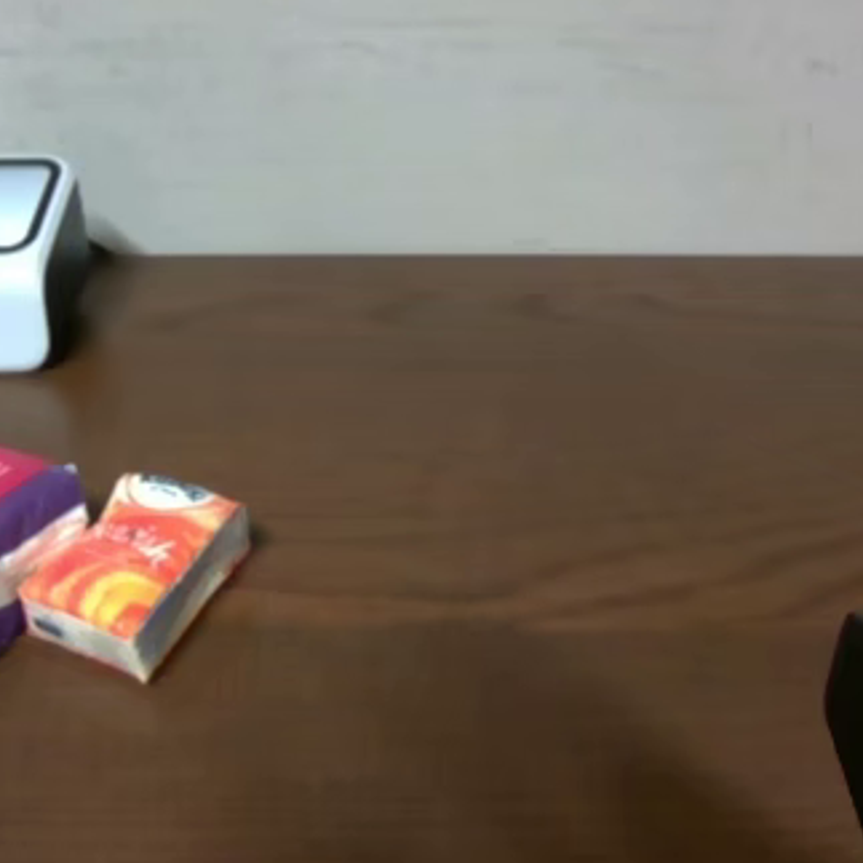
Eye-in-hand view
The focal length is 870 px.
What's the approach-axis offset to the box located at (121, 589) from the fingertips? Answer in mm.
166 millimeters
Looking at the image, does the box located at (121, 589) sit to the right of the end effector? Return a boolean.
False
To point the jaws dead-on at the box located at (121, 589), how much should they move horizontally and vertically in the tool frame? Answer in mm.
88 millimeters left, 113 millimeters down
